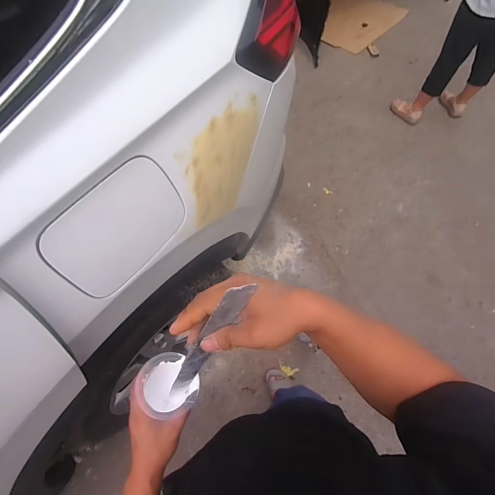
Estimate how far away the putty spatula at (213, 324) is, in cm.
34.6
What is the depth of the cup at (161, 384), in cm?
45.9
